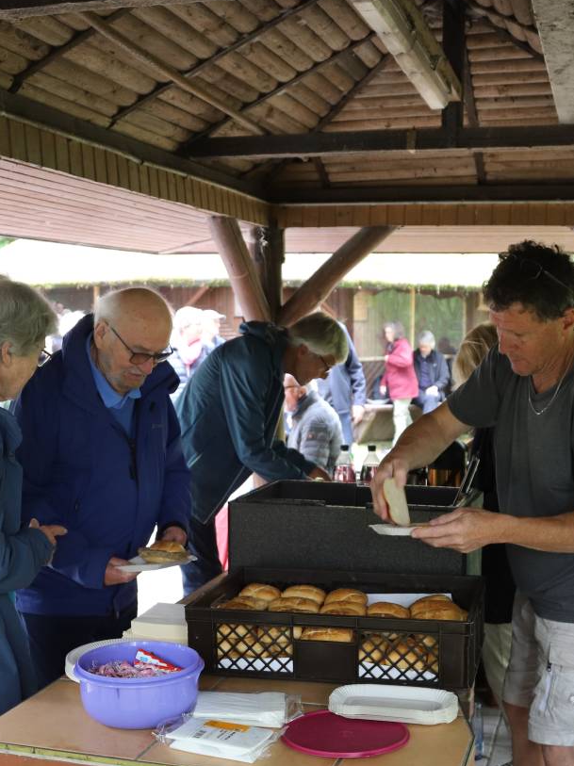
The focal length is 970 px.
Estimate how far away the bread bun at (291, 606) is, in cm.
219.9
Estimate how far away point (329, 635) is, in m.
2.098
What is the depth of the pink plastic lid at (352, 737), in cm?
182.3
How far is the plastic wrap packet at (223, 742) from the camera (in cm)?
180.4
